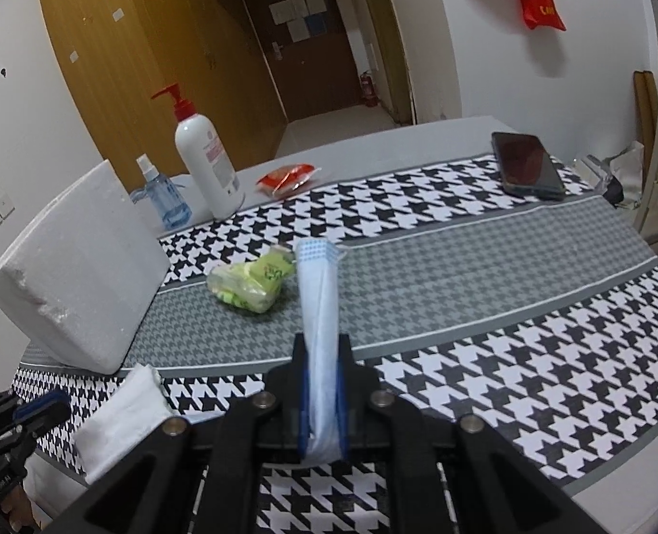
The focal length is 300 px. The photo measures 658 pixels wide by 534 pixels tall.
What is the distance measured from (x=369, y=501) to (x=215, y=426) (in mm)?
109

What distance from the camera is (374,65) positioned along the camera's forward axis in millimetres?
2682

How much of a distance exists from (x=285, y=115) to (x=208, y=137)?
3661 mm

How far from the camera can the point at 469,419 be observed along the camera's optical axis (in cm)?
6.6

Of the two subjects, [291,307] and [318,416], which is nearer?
[318,416]

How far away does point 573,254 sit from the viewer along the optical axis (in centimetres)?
19.0

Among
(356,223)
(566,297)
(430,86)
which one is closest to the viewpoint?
(566,297)

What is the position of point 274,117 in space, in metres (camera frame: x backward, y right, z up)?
(-2.954, -0.595, 1.665)

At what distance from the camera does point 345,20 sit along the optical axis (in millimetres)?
2606

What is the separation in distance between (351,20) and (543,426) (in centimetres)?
393.1

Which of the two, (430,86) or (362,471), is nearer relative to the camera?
(362,471)

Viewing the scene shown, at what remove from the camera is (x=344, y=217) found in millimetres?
309

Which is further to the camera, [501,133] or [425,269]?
[501,133]

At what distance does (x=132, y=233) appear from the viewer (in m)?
0.28

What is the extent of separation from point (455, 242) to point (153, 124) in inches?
60.00

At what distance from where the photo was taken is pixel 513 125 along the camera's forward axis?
108.1 centimetres

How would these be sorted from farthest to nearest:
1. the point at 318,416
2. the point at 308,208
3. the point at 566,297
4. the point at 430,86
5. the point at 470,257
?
the point at 430,86 → the point at 308,208 → the point at 470,257 → the point at 566,297 → the point at 318,416

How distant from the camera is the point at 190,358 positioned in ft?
0.74

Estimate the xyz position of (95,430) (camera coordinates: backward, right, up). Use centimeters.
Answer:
(-17.5, -21.4, -15.3)

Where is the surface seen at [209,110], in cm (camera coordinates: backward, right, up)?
(-148.0, -70.6, 93.6)

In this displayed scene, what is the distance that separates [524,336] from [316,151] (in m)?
0.42

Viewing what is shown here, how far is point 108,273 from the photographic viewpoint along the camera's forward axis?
0.24 metres

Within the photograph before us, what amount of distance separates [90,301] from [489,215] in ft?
1.29
